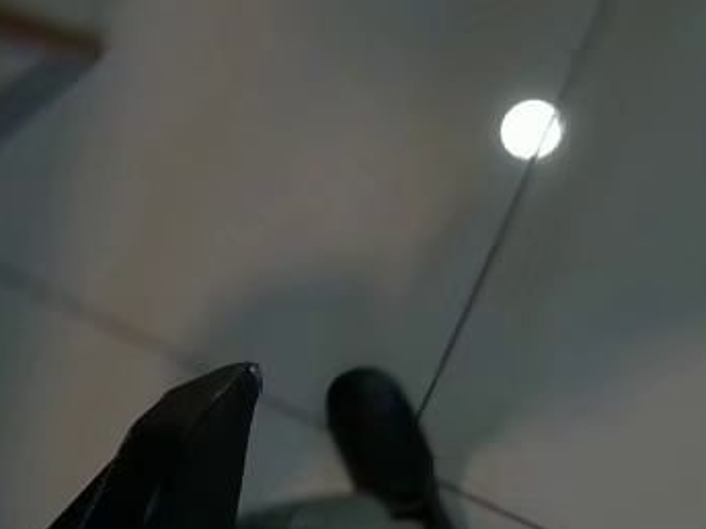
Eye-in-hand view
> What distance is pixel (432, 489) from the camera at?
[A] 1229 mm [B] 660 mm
B
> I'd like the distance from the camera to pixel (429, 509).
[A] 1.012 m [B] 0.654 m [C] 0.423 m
B
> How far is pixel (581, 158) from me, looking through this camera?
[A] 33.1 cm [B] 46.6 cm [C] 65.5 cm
C
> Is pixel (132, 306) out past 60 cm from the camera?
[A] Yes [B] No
A
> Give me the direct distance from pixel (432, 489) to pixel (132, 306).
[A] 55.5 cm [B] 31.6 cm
B
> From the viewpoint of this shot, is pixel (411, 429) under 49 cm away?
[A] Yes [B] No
B
